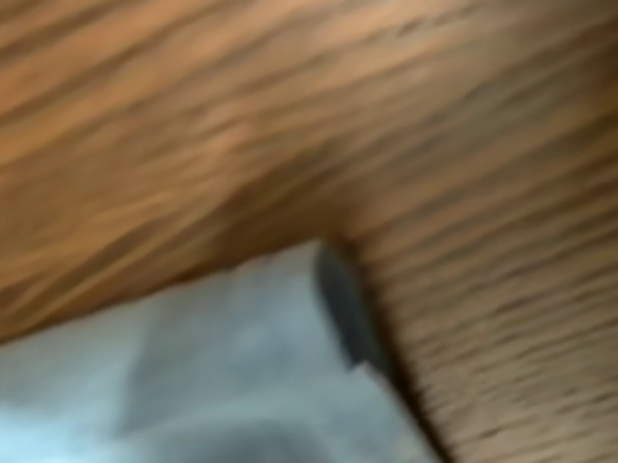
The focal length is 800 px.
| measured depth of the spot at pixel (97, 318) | 16 cm. |
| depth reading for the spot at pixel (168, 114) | 14 cm. |
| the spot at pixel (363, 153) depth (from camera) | 13 cm. |
